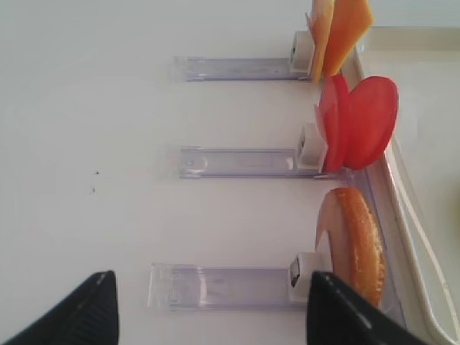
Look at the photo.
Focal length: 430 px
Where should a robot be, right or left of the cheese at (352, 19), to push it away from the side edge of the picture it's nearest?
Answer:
right
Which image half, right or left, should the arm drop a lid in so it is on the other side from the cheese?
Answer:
left
